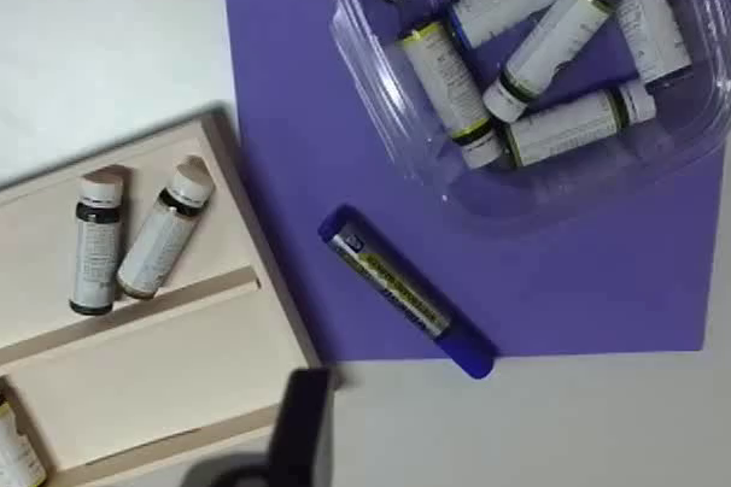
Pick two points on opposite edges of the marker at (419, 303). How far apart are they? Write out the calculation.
Physical size ≈ 12.9 cm
Edges: (329, 215), (489, 372)
Size in pixels = √((489 - 329)² + (372 - 215)²) = 224 px
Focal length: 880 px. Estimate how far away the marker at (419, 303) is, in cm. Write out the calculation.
Depth = focal length · physical size / size in pixels = 880 · 12.9 / 224 = 50.7 cm
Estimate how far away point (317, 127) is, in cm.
47.2
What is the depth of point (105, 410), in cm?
54.2
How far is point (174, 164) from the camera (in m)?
0.48
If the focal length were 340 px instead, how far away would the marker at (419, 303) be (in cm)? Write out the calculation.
Depth = focal length · physical size / size in pixels = 340 · 12.9 / 224 = 19.6 cm
